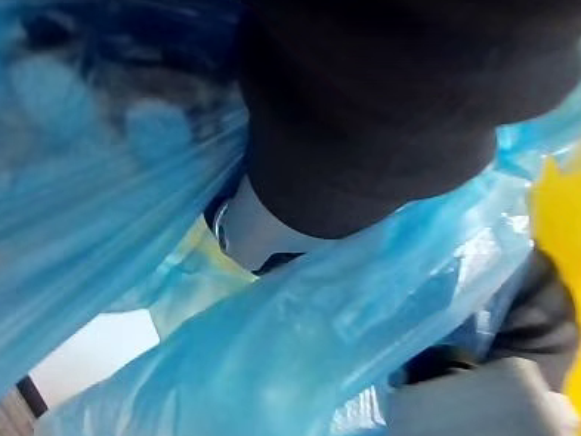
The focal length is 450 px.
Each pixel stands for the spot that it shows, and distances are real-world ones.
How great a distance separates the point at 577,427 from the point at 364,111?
6.0cm

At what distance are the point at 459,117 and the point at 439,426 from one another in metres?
0.053

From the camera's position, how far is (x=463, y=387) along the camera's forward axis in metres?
0.085

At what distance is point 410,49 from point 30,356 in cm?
14.6

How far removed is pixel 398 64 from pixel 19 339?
11.1 cm

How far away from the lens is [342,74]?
6.6 cm

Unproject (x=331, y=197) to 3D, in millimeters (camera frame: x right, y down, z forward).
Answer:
(7, -4, 80)

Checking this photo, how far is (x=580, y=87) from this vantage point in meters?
0.128

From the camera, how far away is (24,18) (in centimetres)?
9.5

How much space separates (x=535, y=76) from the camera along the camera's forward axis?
6.4 centimetres

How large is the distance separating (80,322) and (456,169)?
9.6 centimetres

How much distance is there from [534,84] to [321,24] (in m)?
0.032

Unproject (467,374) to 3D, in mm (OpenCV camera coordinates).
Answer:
(32, 28, 86)

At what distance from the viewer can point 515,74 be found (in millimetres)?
62

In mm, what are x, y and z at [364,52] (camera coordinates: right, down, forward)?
(10, -23, 62)

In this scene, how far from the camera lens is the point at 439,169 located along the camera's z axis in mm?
74

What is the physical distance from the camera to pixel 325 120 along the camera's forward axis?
0.072 metres

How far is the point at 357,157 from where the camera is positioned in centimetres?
7.3
